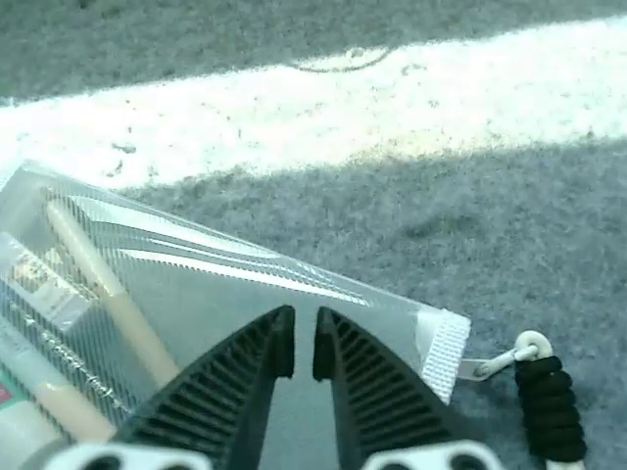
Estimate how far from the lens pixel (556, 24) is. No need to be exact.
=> Roughly 10 inches
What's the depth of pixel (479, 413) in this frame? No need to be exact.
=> Roughly 6 inches
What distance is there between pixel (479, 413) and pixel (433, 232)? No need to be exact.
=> Roughly 3 inches
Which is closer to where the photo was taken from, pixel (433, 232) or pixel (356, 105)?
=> Pixel (433, 232)
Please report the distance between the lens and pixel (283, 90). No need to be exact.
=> Roughly 9 inches
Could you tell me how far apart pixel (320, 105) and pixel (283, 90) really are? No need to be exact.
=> Roughly 1 inch
